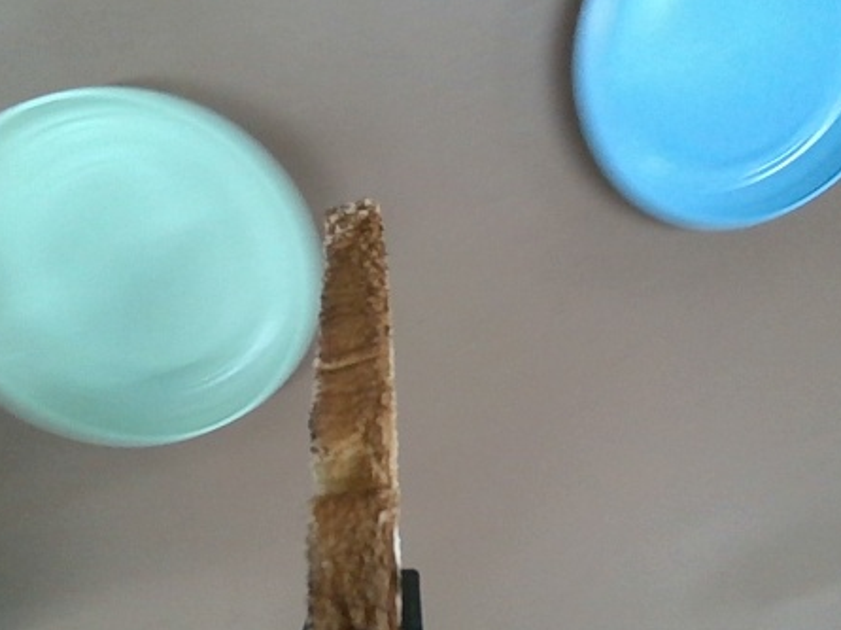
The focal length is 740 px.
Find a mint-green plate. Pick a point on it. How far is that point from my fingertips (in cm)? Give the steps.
Where the fingertips would meet: at (372, 612), depth ≈ 16.4 cm
Mint-green plate: at (116, 252), depth ≈ 40.0 cm
Forward = object depth - fingertip depth = 40.0 - 16.4 = 23.6 cm
Right of the fingertips ≈ -15.5 cm
Down from the fingertips ≈ -10.8 cm
Total distance = √(forward² + right² + down²) = √(23.6² + (-15.5)² + (-10.8)²) = 30.2 cm
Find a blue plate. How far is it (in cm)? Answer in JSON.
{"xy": [758, 6], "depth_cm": 39.8}
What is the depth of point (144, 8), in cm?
36.1
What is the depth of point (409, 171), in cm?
41.3
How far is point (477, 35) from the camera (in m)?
0.389
